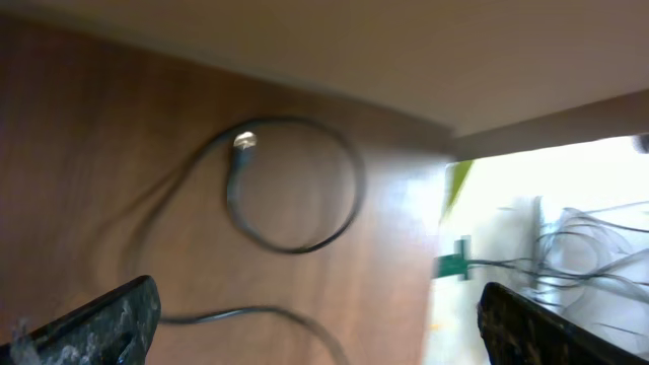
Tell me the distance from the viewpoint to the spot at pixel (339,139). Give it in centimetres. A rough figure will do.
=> Maybe 38 centimetres.
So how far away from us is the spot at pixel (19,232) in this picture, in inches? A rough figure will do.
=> Somewhere near 12 inches.
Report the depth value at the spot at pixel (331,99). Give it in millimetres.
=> The camera is 378 millimetres from the spot at pixel (331,99).
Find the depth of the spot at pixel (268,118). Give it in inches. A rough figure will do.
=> Looks like 14 inches.
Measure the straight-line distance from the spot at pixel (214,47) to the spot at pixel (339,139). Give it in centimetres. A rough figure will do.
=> I'd say 16 centimetres.
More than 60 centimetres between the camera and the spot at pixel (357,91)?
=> no
